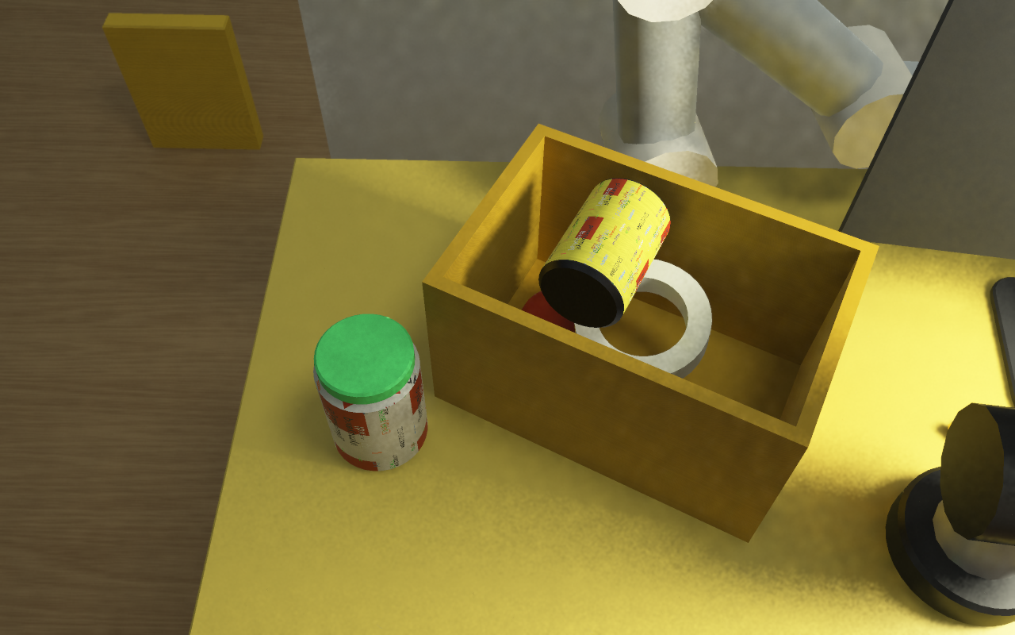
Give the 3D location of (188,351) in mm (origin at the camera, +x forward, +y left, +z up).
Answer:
(1821, 667, -70)

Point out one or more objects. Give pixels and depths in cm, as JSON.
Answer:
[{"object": "can", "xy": [605, 253], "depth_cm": 67.2}]

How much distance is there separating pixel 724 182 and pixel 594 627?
51.3cm

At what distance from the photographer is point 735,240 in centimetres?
74.1

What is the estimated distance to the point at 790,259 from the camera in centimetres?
72.7

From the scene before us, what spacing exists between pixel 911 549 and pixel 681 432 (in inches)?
8.49

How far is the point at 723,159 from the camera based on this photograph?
3.987ft

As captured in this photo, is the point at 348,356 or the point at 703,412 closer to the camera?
the point at 703,412

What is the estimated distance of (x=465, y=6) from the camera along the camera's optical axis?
3.357 ft

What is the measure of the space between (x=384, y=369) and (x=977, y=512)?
43.2cm

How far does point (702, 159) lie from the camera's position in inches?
31.67

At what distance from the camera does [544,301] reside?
30.50 inches

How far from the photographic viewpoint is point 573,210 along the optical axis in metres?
0.812

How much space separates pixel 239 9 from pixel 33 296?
1067 mm

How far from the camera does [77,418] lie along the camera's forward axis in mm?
1725

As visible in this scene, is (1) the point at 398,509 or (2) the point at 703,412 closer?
(2) the point at 703,412

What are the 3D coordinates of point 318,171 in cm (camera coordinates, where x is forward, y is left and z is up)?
(96.6, 21.0, 16.1)

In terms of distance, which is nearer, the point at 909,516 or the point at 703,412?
the point at 703,412
